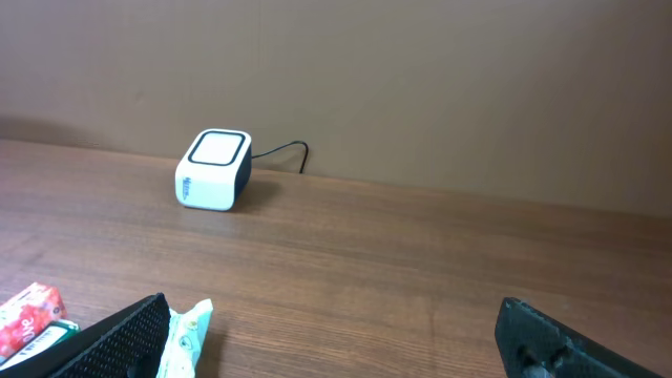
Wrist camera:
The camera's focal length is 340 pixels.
> For someone facing the lens head-on, which arm, right or left, would have to reach across their body to touch the green packet @ <61, 329>?
left
> Going by the picture, should the green packet @ <61, 329> be shifted left or right to make it more off-centre?
left
